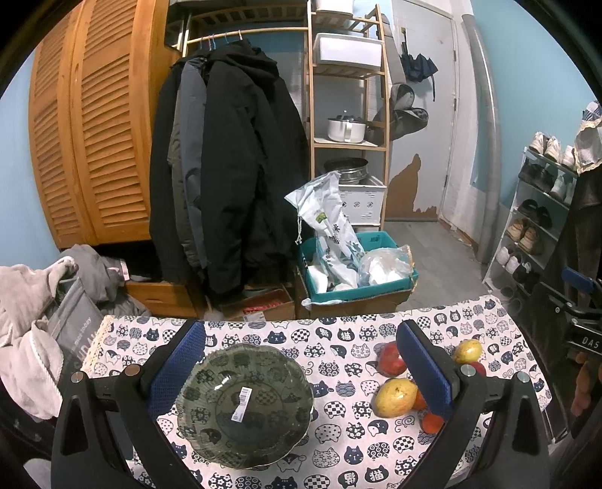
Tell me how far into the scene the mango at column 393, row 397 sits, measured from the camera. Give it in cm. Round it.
around 30 cm
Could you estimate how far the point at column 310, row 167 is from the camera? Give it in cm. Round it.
around 78 cm
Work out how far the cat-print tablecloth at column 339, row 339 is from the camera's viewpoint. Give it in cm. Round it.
around 46 cm
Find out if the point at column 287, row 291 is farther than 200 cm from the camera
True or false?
false
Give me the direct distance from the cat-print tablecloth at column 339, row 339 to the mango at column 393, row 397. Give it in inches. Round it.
around 7 in
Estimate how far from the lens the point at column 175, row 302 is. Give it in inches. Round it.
around 34 in
